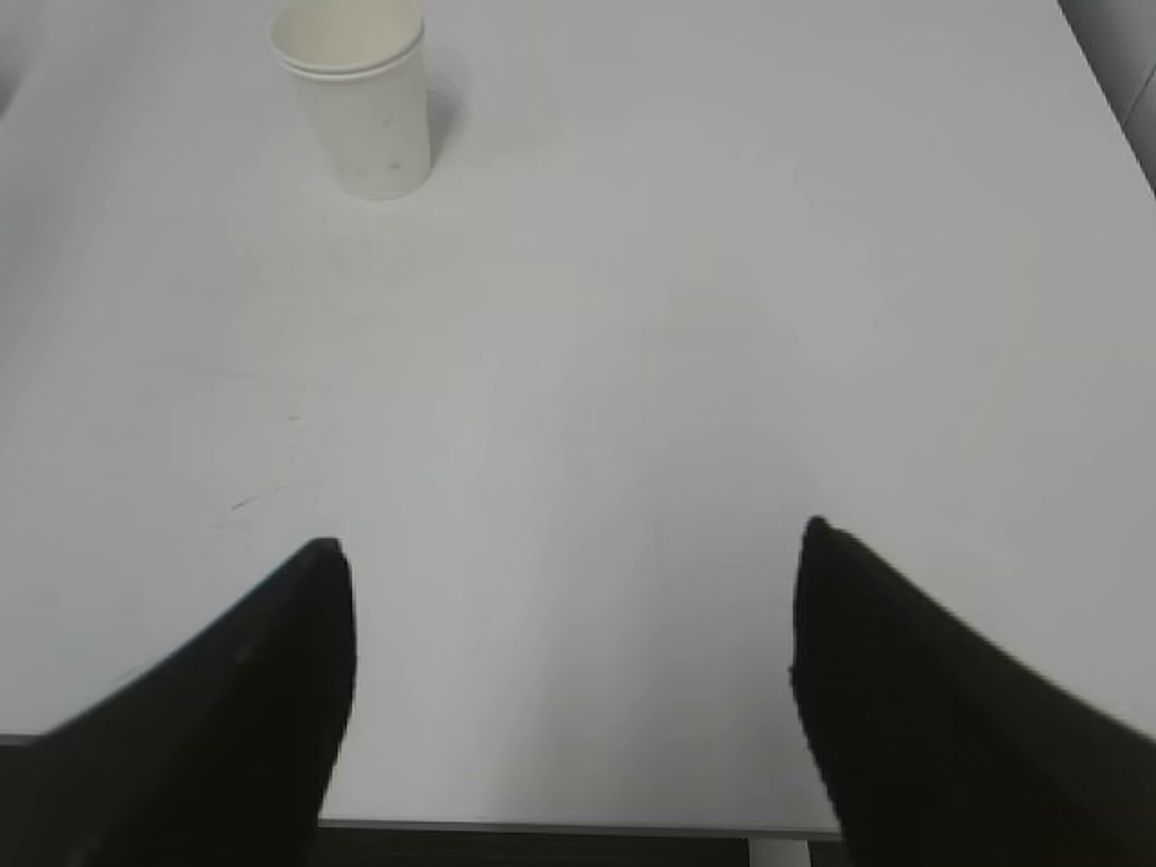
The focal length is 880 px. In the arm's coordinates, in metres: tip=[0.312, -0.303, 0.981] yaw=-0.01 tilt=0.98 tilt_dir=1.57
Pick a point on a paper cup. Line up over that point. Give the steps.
Paper cup: at (387, 127)
Where the gripper would land: (574, 810)
Gap right in the picture ≈ -0.089 m
Gap up in the picture ≈ 0.305 m
Picture right, in the arm's axes = (cos(yaw), sin(yaw)) = (cos(-0.01), sin(-0.01)) = (1.000, -0.010)
Picture up, in the arm's axes = (-sin(yaw), cos(yaw)) = (0.010, 1.000)
Move = gap right · picture right + gap up · picture up = -0.089 · (1.000, -0.010) + 0.305 · (0.010, 1.000) = (-0.086, 0.306) m
Goal = tip + move = (0.312, -0.303) + (-0.086, 0.306) = (0.226, 0.003) m
Length of the move = √((-0.086)² + 0.306²) = 0.318 m
Lined up before the move (within 0.02 m)? 0.318 ≥ 0.02, so no
